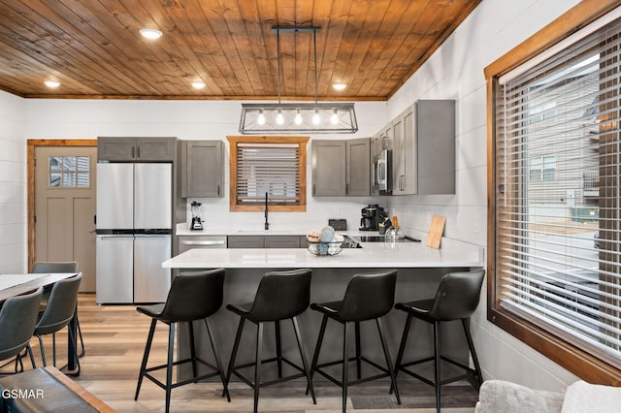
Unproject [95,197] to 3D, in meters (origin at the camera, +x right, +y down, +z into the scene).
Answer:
(-2.90, -0.12, 6.14)

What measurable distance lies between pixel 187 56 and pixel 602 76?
3548 mm

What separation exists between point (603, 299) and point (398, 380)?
1.67 metres

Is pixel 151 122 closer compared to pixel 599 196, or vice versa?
pixel 599 196

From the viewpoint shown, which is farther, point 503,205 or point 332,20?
point 332,20

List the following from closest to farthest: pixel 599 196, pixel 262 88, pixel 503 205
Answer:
pixel 599 196 → pixel 503 205 → pixel 262 88

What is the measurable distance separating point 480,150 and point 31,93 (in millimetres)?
5752

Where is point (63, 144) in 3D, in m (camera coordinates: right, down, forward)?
(-3.32, -0.83, 6.11)

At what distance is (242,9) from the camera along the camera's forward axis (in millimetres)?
3305

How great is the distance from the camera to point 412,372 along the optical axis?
309cm

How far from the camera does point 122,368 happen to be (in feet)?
11.6

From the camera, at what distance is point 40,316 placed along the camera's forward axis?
3.31m

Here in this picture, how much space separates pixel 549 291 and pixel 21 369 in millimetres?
3667

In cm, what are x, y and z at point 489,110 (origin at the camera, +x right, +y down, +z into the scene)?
(116, -63, 295)

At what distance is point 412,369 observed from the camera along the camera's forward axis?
334 centimetres

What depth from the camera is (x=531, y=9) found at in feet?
8.17

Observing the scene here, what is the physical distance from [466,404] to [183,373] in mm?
1925

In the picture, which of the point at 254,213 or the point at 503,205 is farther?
the point at 254,213

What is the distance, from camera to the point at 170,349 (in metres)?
2.78

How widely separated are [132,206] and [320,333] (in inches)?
140

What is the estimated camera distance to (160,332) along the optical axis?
452cm

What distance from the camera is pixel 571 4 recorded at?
211cm

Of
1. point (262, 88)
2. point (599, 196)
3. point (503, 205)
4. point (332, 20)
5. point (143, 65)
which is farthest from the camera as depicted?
point (262, 88)
